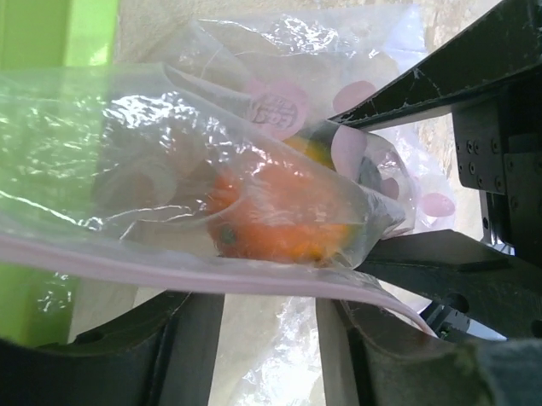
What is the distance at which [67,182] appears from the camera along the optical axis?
12.6cm

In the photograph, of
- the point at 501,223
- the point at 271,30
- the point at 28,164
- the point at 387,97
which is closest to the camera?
the point at 28,164

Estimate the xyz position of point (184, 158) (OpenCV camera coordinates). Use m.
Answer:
(-0.030, -0.016, 0.129)

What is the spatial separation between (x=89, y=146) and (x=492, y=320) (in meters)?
0.148

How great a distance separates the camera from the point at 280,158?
130mm

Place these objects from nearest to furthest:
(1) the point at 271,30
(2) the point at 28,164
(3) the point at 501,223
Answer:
1. (2) the point at 28,164
2. (3) the point at 501,223
3. (1) the point at 271,30

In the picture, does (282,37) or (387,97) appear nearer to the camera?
(387,97)

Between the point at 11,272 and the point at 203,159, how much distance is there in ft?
0.239

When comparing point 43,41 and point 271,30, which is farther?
point 271,30

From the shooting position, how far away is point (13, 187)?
0.395 ft

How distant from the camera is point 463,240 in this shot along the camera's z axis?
156mm

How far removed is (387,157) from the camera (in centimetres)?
16.2

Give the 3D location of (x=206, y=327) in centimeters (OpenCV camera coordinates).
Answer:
(-1.9, 3.6, 10.8)

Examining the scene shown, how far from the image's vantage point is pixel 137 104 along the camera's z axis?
12.9 centimetres

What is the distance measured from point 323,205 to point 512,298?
6.7cm

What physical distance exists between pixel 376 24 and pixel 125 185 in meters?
0.224

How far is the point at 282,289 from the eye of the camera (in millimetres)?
101

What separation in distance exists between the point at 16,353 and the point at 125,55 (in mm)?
143

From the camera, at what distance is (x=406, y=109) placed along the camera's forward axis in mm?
136

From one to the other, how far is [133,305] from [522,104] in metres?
0.182

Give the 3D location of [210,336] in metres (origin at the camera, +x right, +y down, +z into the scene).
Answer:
(-0.018, 0.041, 0.114)

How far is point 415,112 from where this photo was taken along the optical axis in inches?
5.32

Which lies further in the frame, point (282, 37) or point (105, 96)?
point (282, 37)
